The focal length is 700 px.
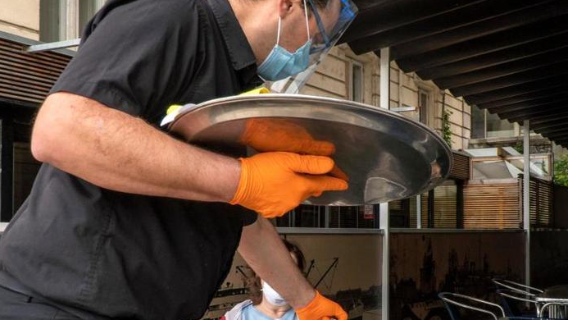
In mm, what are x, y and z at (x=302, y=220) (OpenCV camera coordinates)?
(258, 820, 9608)

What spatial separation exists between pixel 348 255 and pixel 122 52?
551 centimetres

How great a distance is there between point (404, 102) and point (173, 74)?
19.4 m

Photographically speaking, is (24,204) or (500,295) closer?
(24,204)

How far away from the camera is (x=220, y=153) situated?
1.42m

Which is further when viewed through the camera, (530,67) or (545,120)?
(545,120)

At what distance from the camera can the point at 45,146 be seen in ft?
3.94

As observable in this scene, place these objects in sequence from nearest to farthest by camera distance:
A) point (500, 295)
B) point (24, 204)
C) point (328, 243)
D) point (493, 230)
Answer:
point (24, 204) → point (328, 243) → point (500, 295) → point (493, 230)

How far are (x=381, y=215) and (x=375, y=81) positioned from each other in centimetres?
1166

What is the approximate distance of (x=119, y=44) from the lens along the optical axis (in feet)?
4.16

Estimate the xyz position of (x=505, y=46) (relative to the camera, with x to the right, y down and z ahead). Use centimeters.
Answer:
(233, -120, 734)

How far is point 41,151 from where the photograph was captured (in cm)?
121

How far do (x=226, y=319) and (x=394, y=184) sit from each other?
2.60 m

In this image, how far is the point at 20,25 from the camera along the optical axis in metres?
9.83

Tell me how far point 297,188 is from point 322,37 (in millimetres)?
517

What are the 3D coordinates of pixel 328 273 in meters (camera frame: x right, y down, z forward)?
(0.39, 0.99, 6.17)

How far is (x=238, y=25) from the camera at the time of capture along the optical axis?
4.91 feet

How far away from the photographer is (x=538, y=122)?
12341 millimetres

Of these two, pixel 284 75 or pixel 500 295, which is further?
pixel 500 295

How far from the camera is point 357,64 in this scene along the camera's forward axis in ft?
59.7

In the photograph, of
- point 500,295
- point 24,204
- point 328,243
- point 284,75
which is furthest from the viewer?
point 500,295

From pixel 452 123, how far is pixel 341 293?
718 inches

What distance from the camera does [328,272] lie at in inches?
243
